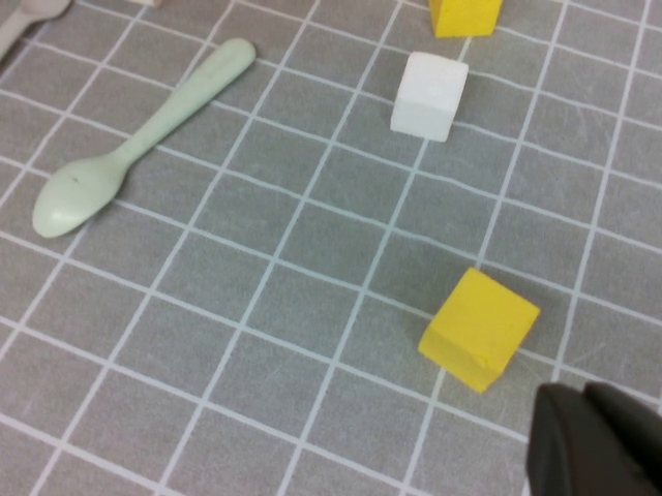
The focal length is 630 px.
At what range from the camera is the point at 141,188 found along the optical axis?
33.0 cm

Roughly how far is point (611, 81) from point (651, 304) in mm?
139

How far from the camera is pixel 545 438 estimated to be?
10.8 centimetres

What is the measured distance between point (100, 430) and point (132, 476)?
0.084 feet

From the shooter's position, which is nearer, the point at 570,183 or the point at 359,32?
the point at 570,183

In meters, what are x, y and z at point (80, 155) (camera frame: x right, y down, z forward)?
(-0.133, -0.057, 0.338)

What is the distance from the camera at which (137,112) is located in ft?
1.152

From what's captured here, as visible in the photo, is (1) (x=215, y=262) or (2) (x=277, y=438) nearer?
(2) (x=277, y=438)

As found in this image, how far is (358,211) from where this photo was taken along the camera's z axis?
1.068 ft

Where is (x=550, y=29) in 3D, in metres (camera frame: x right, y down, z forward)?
(0.134, -0.140, 0.382)

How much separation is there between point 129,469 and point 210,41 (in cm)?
24.4

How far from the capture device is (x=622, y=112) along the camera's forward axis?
1.167ft

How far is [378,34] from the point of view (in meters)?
0.378

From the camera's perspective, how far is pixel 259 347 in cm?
29.3

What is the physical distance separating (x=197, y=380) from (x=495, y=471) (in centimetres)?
13.7

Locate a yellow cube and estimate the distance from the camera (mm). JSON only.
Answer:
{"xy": [478, 329], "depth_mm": 262}

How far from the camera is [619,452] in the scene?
0.090 metres

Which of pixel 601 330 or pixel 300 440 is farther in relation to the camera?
pixel 601 330
